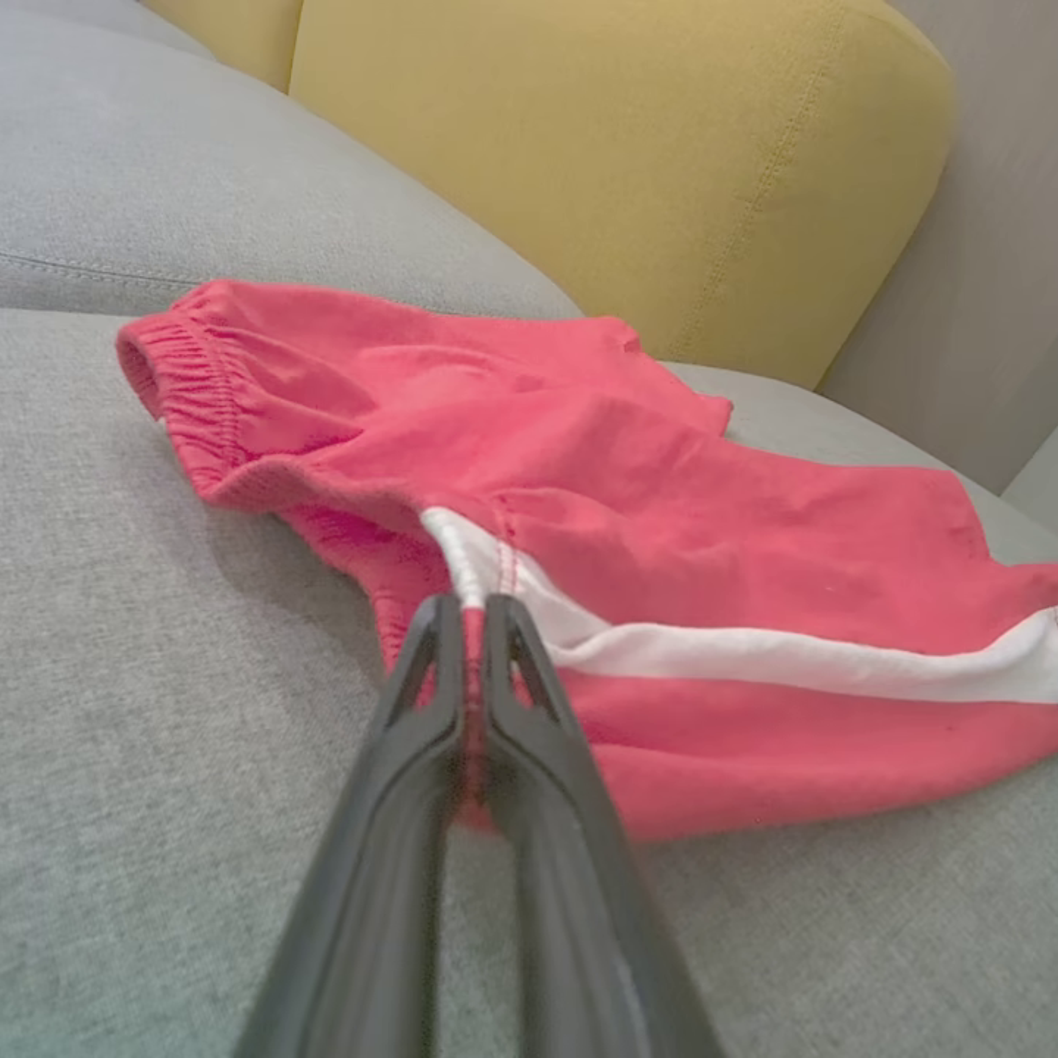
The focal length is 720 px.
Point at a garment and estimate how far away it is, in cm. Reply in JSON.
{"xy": [825, 670], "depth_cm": 18.3}
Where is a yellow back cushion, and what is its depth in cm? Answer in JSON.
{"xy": [686, 144], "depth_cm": 68.5}
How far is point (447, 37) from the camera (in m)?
0.968
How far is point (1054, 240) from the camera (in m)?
0.709
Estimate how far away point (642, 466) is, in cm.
25.4
